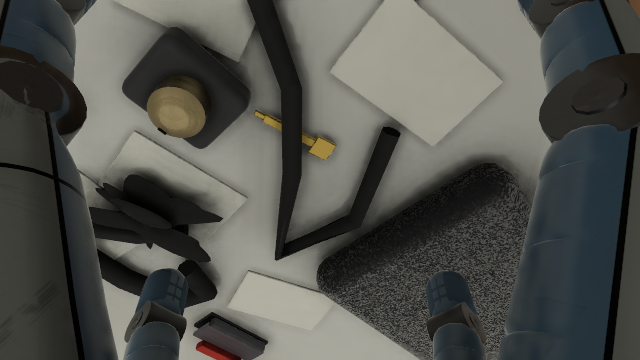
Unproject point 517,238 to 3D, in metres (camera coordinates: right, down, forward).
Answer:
(0.167, 0.050, 0.336)

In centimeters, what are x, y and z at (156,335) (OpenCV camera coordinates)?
(-5.7, 5.4, 13.9)

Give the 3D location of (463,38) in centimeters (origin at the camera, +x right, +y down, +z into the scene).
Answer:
(10.1, -9.9, 27.8)

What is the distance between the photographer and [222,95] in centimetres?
26.3

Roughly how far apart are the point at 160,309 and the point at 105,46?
211 millimetres

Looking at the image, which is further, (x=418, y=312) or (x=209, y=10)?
(x=418, y=312)

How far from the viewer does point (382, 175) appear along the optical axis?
328 mm

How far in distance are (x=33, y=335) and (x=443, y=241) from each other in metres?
0.33

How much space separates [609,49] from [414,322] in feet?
1.27

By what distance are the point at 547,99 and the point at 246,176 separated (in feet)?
0.98

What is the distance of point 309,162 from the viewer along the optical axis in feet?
1.12

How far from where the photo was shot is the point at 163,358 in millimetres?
131

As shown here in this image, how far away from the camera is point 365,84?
29.5cm

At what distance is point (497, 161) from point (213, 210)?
0.26m

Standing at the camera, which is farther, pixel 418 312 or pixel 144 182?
pixel 418 312

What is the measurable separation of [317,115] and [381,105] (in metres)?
0.05

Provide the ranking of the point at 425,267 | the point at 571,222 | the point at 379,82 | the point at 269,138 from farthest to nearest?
the point at 425,267 → the point at 269,138 → the point at 379,82 → the point at 571,222

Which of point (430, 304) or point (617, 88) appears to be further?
point (430, 304)

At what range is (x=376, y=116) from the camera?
0.31 m

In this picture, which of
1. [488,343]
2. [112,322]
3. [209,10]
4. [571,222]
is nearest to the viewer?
[571,222]

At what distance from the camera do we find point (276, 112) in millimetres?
311

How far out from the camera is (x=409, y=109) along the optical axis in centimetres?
30.8

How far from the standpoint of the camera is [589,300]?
4.5 centimetres
